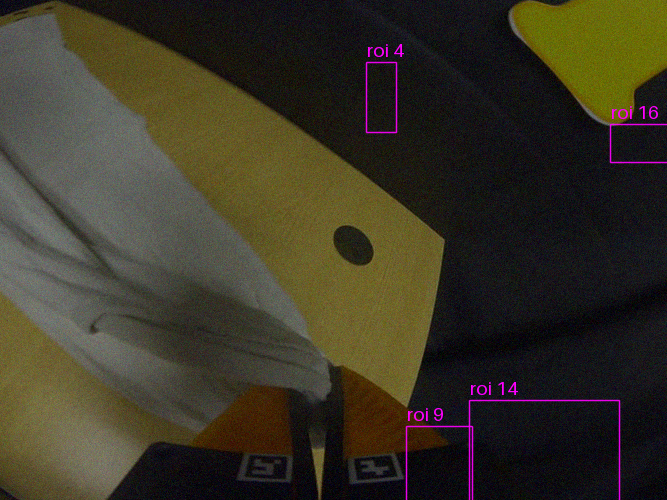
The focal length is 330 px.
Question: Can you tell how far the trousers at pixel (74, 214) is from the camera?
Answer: About 195 mm.

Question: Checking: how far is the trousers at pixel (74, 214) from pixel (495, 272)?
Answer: About 591 mm.

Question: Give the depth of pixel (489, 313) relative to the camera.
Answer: About 507 mm.

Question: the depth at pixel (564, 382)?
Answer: About 355 mm.

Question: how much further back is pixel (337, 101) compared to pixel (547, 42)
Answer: About 202 mm.

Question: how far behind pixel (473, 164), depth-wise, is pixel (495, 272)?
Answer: About 110 mm.

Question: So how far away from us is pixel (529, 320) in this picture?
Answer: About 451 mm.

